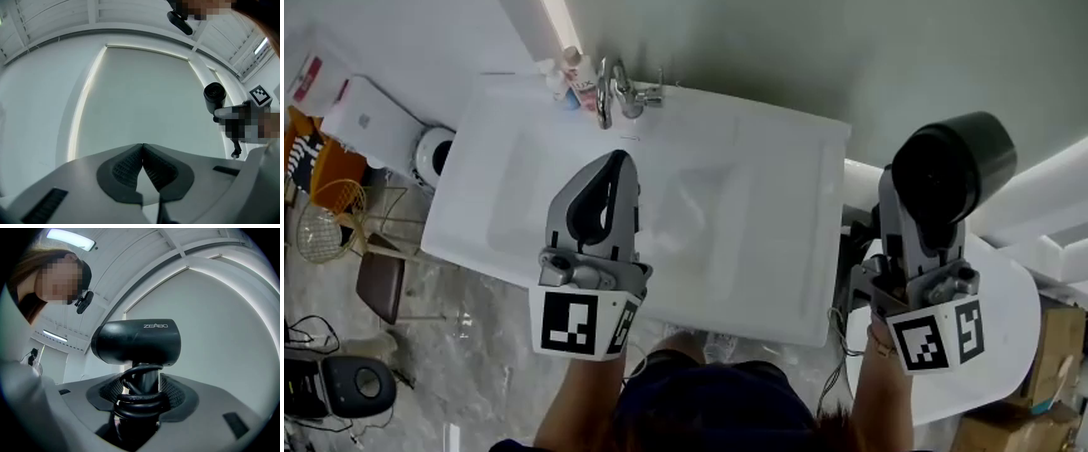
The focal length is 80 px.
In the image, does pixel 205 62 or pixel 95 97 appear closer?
pixel 95 97

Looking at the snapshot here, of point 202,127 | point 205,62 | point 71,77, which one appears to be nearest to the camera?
point 71,77

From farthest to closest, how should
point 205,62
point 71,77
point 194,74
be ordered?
point 205,62
point 194,74
point 71,77

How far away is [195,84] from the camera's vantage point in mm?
979

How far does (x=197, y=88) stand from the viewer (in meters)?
0.959

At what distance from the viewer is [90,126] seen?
22.07 inches

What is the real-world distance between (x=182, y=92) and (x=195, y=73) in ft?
2.197

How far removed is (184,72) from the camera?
1.045 metres

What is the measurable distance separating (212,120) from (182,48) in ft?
4.269

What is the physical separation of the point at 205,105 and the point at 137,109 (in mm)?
898

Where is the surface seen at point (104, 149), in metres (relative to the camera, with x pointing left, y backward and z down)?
(0.250, -0.518, 0.268)

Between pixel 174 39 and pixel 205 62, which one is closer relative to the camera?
pixel 174 39

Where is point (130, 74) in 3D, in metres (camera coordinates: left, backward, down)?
(0.108, -0.824, -0.422)

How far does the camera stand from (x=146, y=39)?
0.962m

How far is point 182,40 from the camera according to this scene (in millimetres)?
1013

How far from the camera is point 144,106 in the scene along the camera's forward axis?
0.697 metres

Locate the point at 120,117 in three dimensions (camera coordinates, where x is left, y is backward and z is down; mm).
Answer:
(160, -627, 43)

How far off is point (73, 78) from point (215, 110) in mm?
925

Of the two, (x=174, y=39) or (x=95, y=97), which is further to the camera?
(x=174, y=39)

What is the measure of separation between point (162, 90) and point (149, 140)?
533 millimetres

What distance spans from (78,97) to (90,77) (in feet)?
0.943

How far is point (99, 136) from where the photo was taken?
1.788ft

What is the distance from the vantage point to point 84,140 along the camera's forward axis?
1.679 ft
